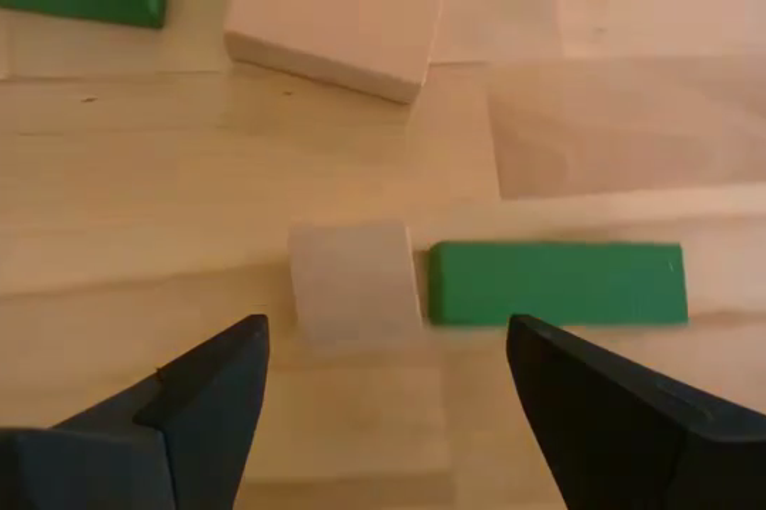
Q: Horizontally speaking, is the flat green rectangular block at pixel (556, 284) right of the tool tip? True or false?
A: True
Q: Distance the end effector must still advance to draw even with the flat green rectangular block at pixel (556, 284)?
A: Around 4.0 cm
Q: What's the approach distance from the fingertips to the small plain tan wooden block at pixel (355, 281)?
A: Around 2.7 cm
